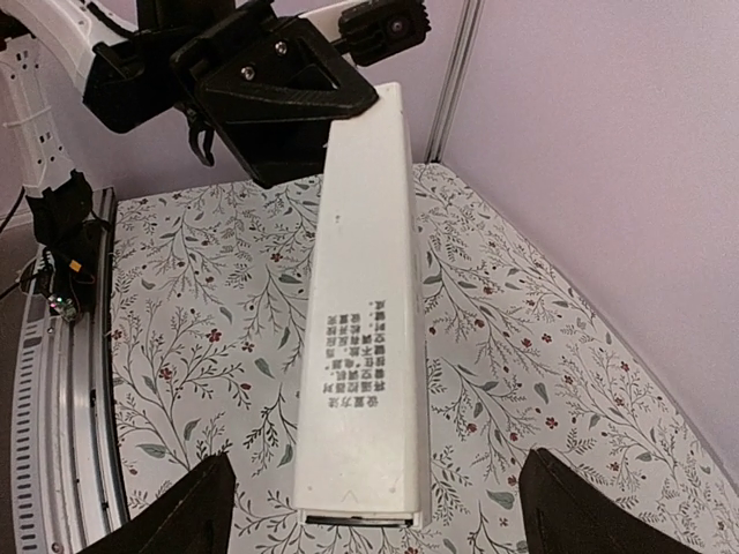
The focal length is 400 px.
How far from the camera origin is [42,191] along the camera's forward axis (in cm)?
34.7

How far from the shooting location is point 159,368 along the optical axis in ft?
1.306

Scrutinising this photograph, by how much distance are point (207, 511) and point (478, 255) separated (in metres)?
0.620

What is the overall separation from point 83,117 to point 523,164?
82.0 centimetres

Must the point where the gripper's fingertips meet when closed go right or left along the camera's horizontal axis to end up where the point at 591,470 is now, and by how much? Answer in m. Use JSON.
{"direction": "right", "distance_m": 0.263}

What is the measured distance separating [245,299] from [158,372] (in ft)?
0.493

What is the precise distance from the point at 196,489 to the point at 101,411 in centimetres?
38.2

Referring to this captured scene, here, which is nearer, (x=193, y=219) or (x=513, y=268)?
(x=193, y=219)

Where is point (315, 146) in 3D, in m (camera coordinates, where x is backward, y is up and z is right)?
(-0.195, 0.066, -0.029)

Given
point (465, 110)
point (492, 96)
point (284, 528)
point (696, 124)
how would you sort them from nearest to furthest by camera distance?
point (284, 528)
point (696, 124)
point (492, 96)
point (465, 110)

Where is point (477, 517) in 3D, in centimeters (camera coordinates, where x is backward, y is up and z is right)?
(-33.4, -24.3, 10.6)

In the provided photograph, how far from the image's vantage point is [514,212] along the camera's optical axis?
0.758m

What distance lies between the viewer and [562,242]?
2.175ft

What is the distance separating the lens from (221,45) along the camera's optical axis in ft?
0.527

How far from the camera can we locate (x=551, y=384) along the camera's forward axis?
1.547ft

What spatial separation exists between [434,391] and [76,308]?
468 millimetres

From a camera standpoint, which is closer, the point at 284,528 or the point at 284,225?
the point at 284,528

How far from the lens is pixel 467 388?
45.1cm

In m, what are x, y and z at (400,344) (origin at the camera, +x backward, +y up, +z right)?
(-0.091, -0.016, 0.007)

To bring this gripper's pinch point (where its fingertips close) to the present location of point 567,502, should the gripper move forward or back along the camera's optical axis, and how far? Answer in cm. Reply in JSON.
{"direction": "back", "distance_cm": 2.7}

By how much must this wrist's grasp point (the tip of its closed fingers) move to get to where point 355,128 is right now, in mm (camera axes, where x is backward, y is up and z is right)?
(-43, 106, -7)

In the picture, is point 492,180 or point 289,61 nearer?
point 289,61

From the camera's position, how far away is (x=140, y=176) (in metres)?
0.647

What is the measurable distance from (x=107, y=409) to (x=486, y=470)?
0.416 meters

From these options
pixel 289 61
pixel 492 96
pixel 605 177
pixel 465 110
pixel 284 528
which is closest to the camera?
pixel 289 61

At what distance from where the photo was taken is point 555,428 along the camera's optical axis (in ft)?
1.383

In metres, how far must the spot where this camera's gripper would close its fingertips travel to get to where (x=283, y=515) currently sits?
0.289
